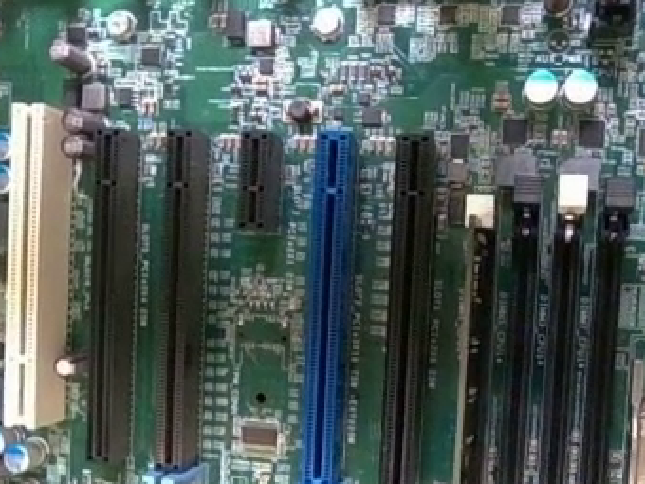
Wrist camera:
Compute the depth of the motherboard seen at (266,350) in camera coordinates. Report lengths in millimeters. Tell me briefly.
The estimated depth of the motherboard seen at (266,350) from the camera is 202 millimeters.
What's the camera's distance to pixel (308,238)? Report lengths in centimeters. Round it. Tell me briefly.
Pixel (308,238) lies at roughly 20 centimeters from the camera.
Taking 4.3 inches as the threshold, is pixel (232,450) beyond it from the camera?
Yes
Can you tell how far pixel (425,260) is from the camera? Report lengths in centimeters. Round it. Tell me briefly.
The distance between the lens and pixel (425,260) is 18 centimeters.
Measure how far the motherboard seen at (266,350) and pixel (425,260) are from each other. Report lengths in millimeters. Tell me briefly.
The segment joining the motherboard seen at (266,350) and pixel (425,260) has a length of 51 millimeters.
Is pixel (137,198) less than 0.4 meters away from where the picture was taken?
Yes
